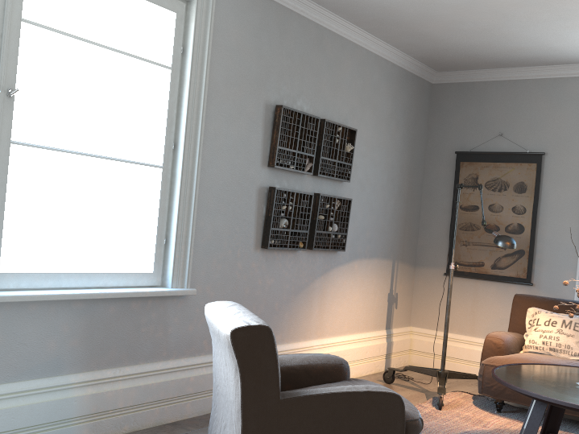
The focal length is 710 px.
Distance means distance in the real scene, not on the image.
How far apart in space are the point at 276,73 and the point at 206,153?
0.88 metres

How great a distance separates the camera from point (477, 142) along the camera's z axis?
650 centimetres

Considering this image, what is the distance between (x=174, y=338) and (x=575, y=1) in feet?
10.5

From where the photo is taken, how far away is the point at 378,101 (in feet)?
19.5

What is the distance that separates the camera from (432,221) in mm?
6696

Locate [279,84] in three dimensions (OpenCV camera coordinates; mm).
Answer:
(-71, -890, 4801)

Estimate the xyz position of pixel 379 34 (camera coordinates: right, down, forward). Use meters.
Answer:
(0.70, -1.42, 5.59)

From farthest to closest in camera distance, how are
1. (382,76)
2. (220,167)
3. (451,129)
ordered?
(451,129) → (382,76) → (220,167)

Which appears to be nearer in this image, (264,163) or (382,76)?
(264,163)

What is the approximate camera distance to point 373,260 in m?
6.06

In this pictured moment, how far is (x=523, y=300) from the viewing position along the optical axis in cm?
560

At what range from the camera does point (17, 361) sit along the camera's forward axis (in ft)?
10.7

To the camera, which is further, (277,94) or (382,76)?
(382,76)

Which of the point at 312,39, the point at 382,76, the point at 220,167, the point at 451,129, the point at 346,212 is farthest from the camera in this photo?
the point at 451,129

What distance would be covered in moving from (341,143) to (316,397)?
2842 mm

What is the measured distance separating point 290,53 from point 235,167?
0.96 meters

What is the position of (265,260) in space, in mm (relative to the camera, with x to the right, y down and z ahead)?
(-163, 293, 4804)

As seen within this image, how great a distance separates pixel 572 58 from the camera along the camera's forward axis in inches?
229

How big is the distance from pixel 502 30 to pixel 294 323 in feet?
8.50

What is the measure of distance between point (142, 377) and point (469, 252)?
356 cm

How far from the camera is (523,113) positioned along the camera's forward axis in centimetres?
629

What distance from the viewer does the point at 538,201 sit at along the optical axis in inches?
241

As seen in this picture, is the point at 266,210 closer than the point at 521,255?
Yes
